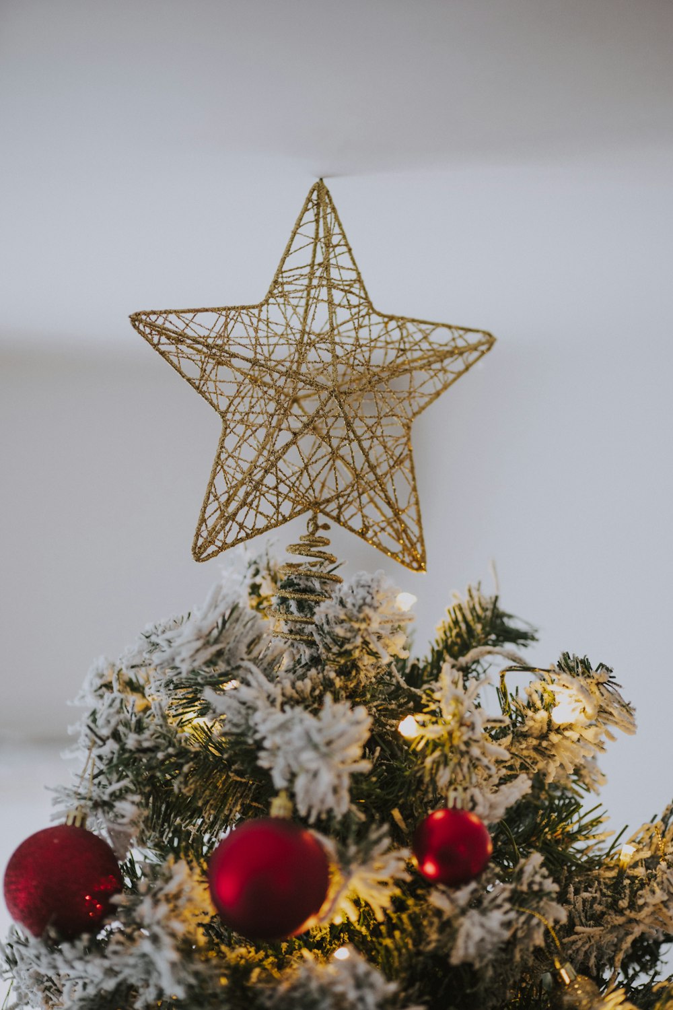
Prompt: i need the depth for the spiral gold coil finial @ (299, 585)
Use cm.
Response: 41 cm

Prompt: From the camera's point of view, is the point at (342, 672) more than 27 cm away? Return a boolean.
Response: true

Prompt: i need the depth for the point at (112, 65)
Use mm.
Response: 451 mm

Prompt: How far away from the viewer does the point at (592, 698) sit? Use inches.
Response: 14 in

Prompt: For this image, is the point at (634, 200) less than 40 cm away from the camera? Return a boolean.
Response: false

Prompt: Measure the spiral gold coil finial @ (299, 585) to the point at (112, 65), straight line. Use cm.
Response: 30 cm

